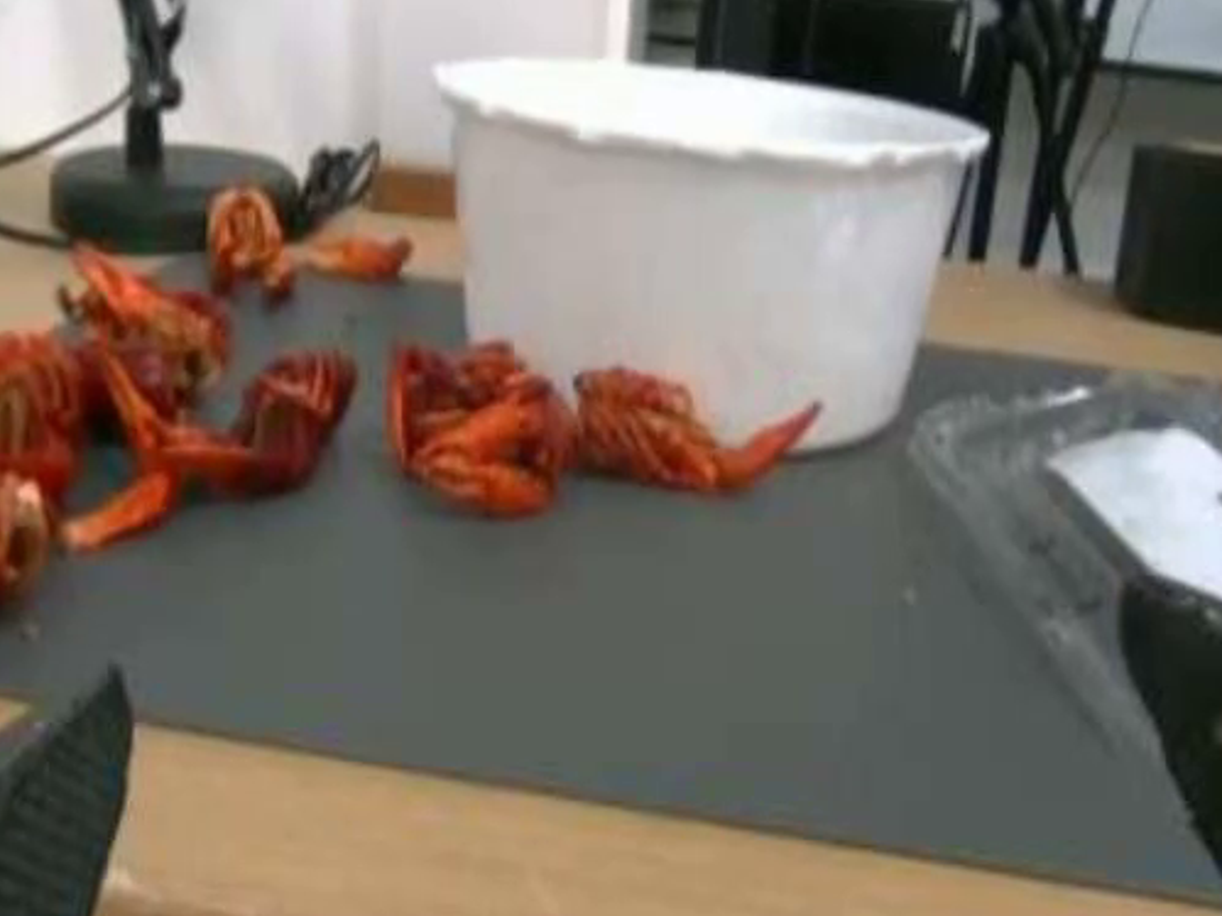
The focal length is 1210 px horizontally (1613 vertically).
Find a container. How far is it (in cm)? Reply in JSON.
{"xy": [735, 236], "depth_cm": 40.7}
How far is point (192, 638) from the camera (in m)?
0.311
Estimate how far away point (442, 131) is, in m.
0.785
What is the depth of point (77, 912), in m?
0.107
